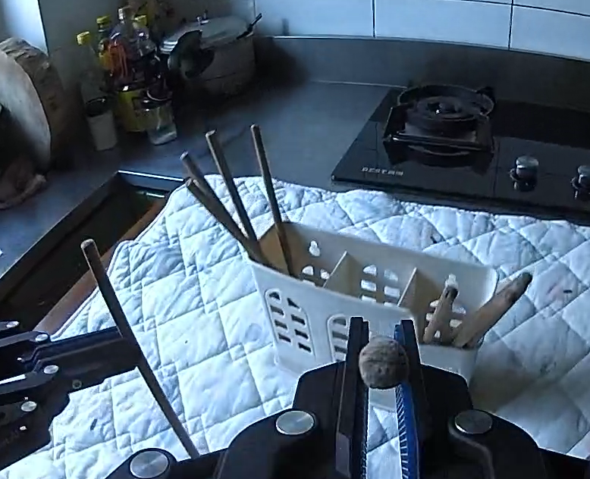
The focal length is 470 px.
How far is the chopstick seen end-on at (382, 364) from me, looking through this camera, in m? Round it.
0.10
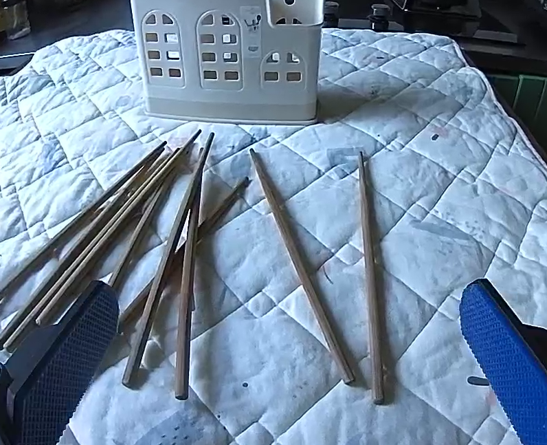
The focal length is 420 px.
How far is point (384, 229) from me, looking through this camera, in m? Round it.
0.32
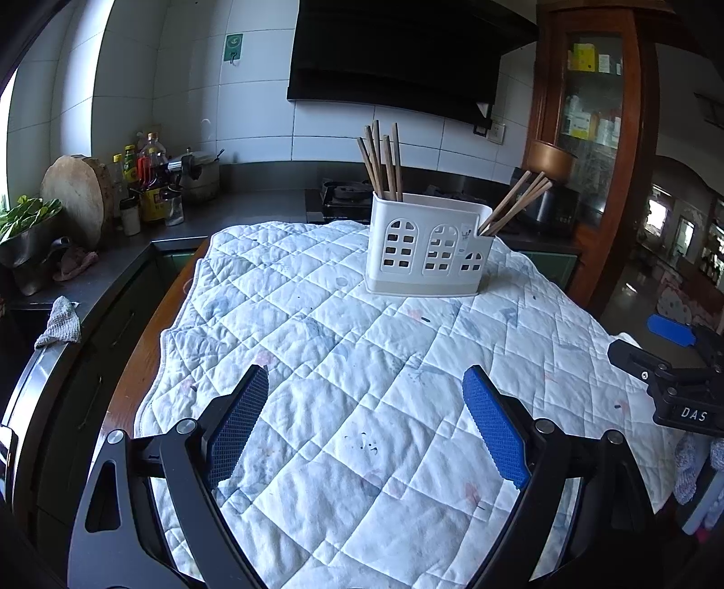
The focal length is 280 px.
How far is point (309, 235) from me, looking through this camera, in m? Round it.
0.60
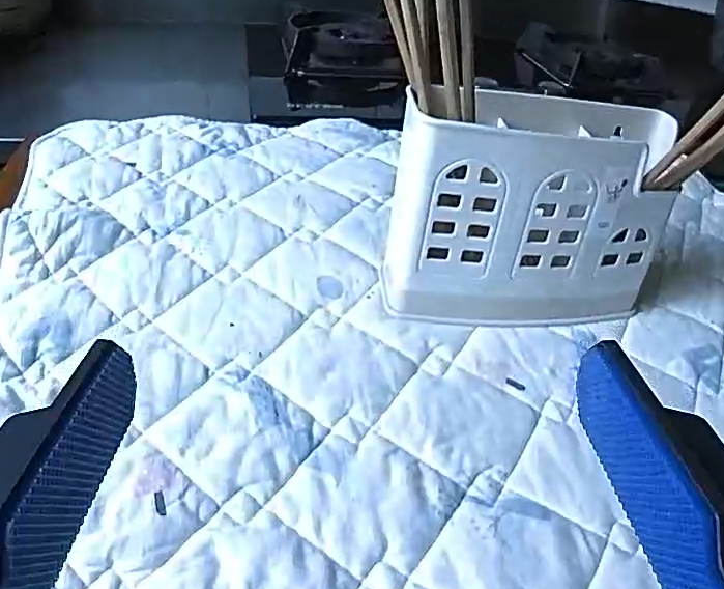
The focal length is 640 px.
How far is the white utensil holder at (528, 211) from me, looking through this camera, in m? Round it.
0.38
